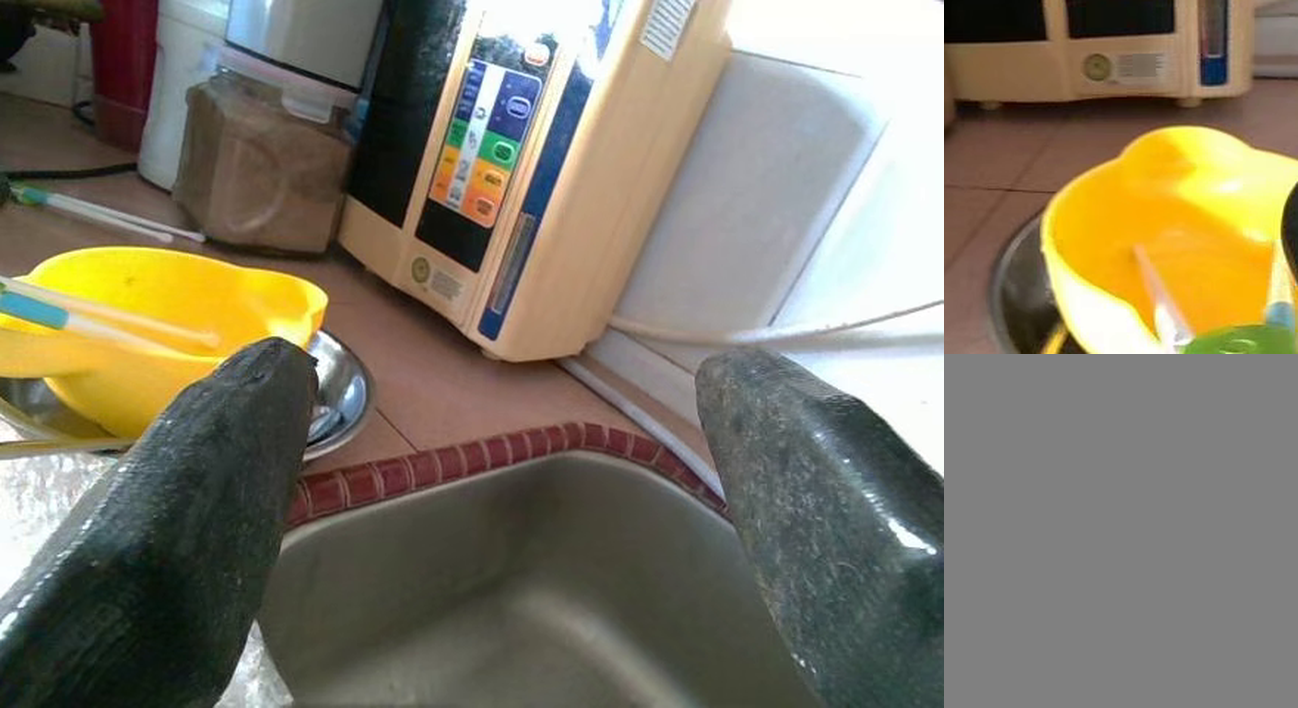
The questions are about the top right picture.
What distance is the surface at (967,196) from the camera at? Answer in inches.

13.4 inches

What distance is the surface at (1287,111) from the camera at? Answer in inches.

16.9 inches

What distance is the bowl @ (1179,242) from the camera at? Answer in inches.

9.8 inches

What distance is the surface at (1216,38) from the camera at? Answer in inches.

15.1 inches

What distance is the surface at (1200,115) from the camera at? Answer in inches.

16.7 inches

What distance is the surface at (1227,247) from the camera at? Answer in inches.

9.6 inches

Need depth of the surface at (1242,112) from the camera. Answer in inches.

16.9 inches

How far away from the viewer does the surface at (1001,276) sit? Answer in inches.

8.7 inches

